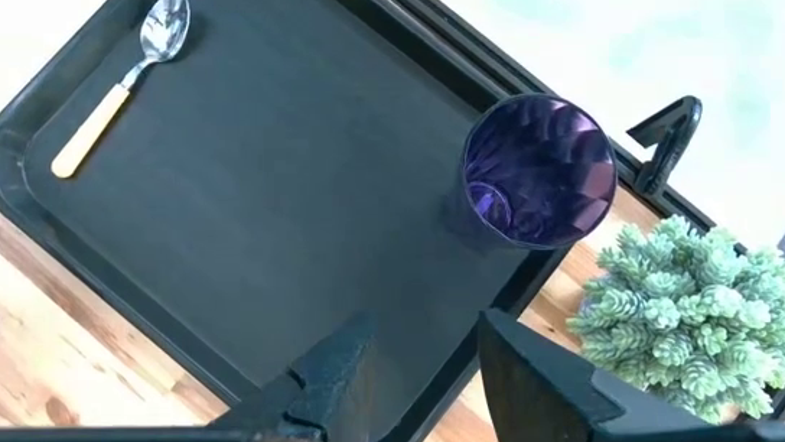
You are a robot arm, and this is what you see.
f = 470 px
<question>Determine whether the gripper lies to the right or left of the spoon @ column 165, row 28 in image coordinates.</question>
<answer>right</answer>
<question>Which way, left or right, should the purple cup @ column 530, row 201 be dragged across the image to reach the plant @ column 693, row 324?</question>
<answer>right</answer>
<question>Should the gripper go up or down in the frame to approach the spoon @ column 165, row 28?</question>
<answer>up</answer>
<question>Which direction on screen, down or up, brings the plant @ column 693, row 324 to the spoon @ column 165, row 28?</question>
<answer>up</answer>
<question>Compared with the purple cup @ column 530, row 201, is the plant @ column 693, row 324 down or up in the picture?</question>
<answer>down</answer>
